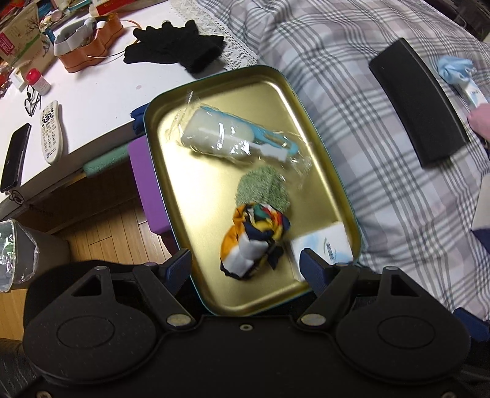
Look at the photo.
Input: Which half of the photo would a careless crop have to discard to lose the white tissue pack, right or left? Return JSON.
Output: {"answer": "right"}
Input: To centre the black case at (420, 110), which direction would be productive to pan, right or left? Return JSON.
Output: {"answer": "right"}
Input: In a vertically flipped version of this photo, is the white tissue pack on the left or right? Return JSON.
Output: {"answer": "right"}
